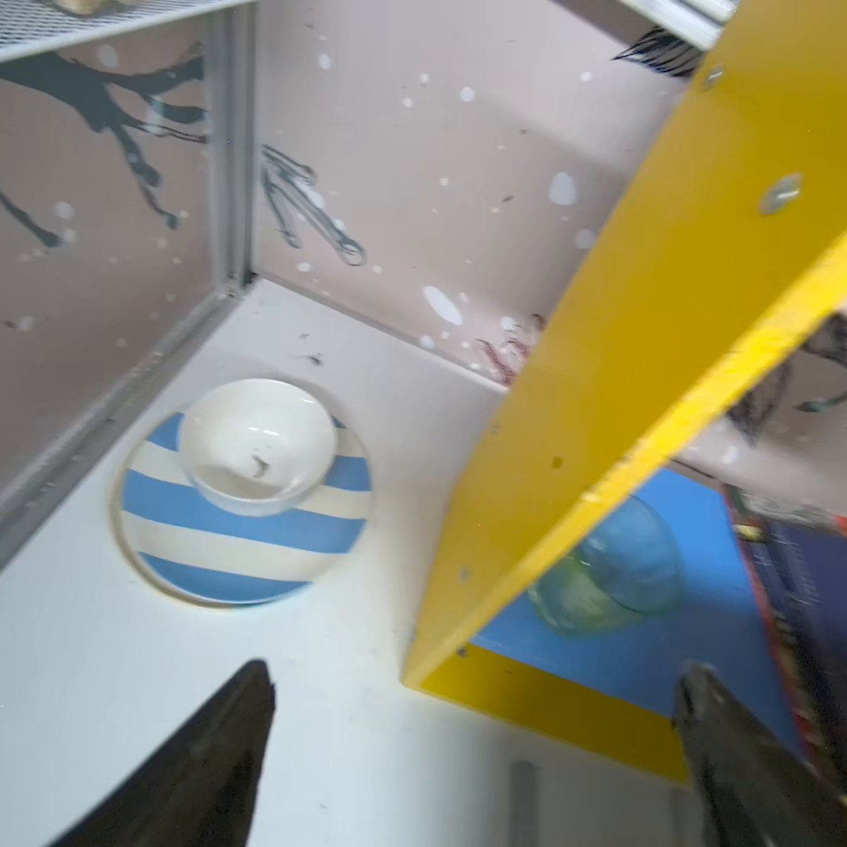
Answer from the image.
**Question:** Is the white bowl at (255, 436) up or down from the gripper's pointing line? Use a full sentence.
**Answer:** For pointing at the white bowl at (255, 436), the required vertical shift in the gripper's own frame is down.

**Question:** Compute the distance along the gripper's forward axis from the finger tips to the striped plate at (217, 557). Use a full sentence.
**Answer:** Along the tool axis, the striped plate at (217, 557) sits beyond the tool tip by 24cm.

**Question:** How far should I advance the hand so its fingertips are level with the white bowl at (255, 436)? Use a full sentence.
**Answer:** Only counting the approach direction, the white bowl at (255, 436) is forward of the fingertip plane by 32cm.

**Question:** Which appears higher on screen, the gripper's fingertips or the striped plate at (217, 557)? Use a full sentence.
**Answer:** In the picture, the striped plate at (217, 557) appears higher than the gripper's fingertips.

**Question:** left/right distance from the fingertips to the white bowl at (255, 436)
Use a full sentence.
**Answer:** Seen from the wrist camera, the white bowl at (255, 436) is offset from the fingertips by 21cm left.

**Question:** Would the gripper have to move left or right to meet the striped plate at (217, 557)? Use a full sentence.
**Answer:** Relative to my fingers, the striped plate at (217, 557) is on my left.

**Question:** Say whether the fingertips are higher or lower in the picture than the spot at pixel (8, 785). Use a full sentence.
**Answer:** In the picture, the fingertips appear higher than the spot at pixel (8, 785).

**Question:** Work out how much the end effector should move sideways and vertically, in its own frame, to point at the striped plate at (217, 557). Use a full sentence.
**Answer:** To center the striped plate at (217, 557) on the tool axis, the gripper moves 21cm left and 19cm down.

